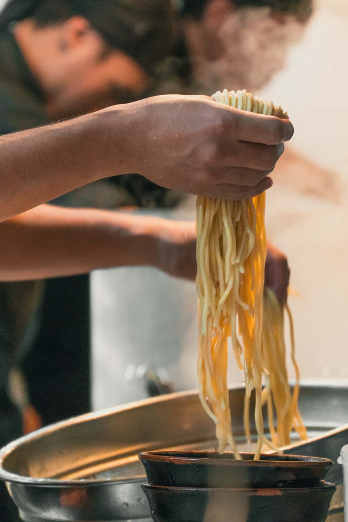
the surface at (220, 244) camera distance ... 822 mm
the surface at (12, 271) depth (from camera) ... 997 mm
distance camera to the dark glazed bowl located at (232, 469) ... 675 mm
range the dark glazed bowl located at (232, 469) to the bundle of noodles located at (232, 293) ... 190 mm
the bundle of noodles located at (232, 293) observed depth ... 807 mm
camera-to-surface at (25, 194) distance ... 757 mm
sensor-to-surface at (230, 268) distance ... 802 mm
